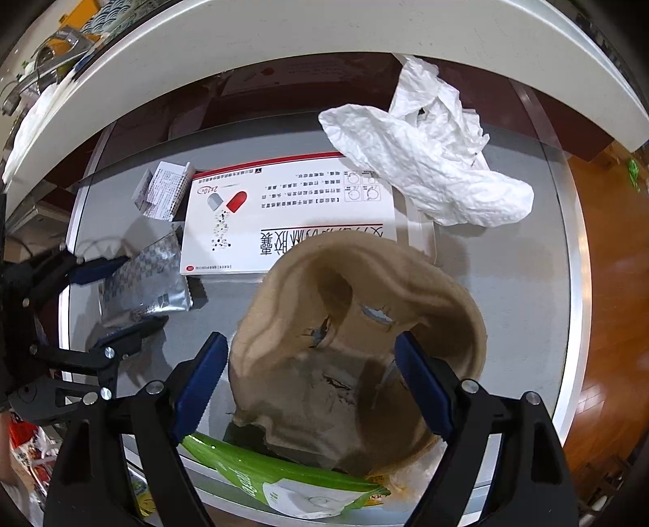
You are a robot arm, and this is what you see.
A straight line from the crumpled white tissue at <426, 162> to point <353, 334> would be 0.085 m long.
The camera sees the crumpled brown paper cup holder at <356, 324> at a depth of 0.116 m.
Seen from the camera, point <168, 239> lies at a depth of 0.149 m.
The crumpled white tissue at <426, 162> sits 0.088 m from the camera.
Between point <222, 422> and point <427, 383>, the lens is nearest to point <427, 383>.
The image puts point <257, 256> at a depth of 0.132 m.
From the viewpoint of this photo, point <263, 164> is 0.138 m away.
